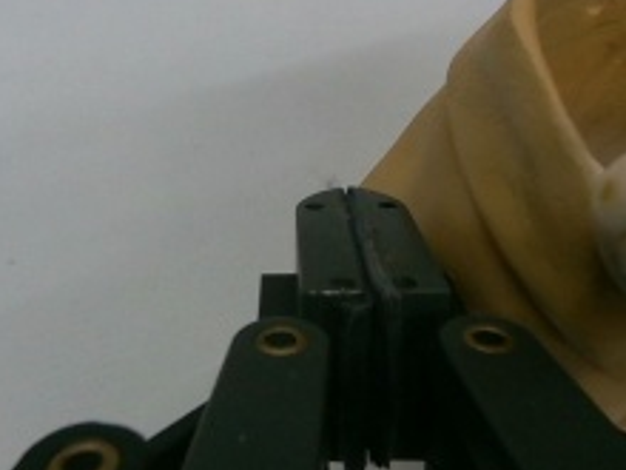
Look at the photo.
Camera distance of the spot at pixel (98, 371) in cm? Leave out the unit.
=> 12.6
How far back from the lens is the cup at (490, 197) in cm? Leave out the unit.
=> 7.0
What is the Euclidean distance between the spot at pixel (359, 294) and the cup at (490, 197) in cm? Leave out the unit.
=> 2.0
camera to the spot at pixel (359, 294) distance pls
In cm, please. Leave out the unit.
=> 7.8
